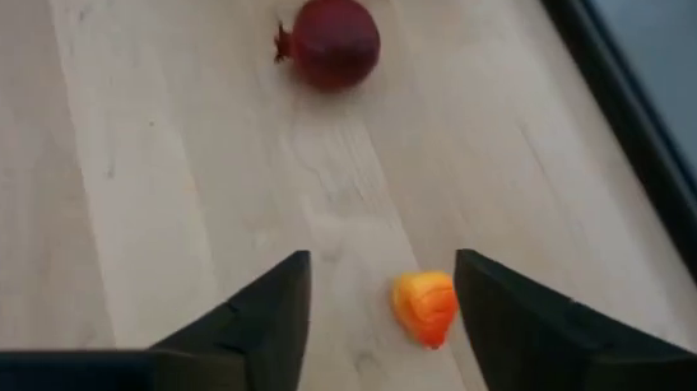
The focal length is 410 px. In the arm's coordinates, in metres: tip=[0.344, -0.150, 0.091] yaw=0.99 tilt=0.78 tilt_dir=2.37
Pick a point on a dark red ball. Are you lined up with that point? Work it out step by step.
Dark red ball: pixel (330, 41)
Where the gripper would land if it went straight down: (328, 312)
Gap right in the image: about -0.008 m
Gap up in the image: about 0.120 m
Image right, in the arm's axes = (cos(yaw), sin(yaw)) = (cos(0.99), sin(0.99)) = (0.549, 0.836)
Image up, in the arm's axes = (-sin(yaw), cos(yaw)) = (-0.836, 0.549)
Move = gap right * image right + gap up * image up = -0.008 * (0.549, 0.836) + 0.120 * (-0.836, 0.549) = (-0.105, 0.059) m
Target = tip + move = (0.344, -0.150) + (-0.105, 0.059) = (0.239, -0.091) m
Distance to move = sqrt((-0.105)^2 + 0.059^2) = 0.120 m
Lined up (within 0.02 m)? 0.120 >= 0.02, so no
